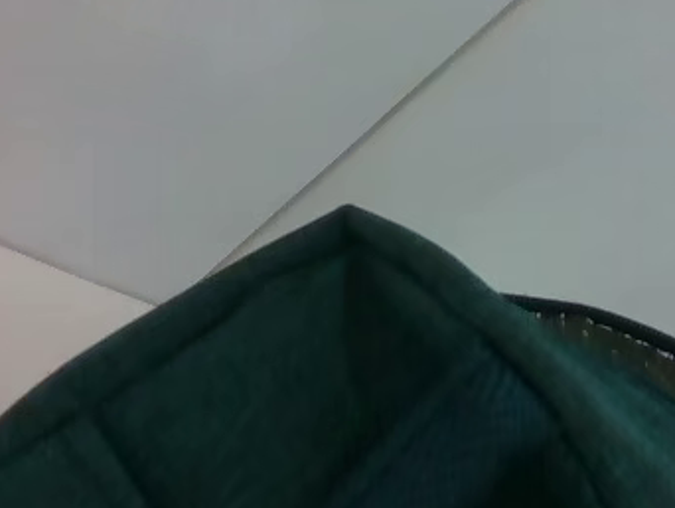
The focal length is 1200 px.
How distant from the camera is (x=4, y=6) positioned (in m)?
0.386

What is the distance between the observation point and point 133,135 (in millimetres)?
443

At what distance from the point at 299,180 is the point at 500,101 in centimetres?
9.0

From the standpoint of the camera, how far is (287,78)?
44.7 centimetres

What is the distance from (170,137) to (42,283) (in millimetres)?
77

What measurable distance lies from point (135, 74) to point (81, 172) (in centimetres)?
4.8

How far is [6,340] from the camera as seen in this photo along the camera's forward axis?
0.430m

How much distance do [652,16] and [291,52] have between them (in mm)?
157

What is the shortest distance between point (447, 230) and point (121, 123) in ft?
0.563

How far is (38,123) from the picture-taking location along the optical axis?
425 mm

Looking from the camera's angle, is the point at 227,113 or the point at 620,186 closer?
the point at 227,113

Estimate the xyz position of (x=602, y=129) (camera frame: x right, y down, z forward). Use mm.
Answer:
(119, -56, 532)

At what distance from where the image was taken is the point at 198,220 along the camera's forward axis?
48.9 cm

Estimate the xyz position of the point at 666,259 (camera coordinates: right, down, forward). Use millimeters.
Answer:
(176, 3, 635)

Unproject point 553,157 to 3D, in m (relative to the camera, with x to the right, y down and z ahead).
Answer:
(0.097, -0.044, 0.534)

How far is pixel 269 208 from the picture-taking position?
1.631 ft

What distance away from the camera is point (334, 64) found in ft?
1.473

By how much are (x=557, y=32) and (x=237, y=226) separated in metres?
0.152

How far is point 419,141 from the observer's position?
497 millimetres
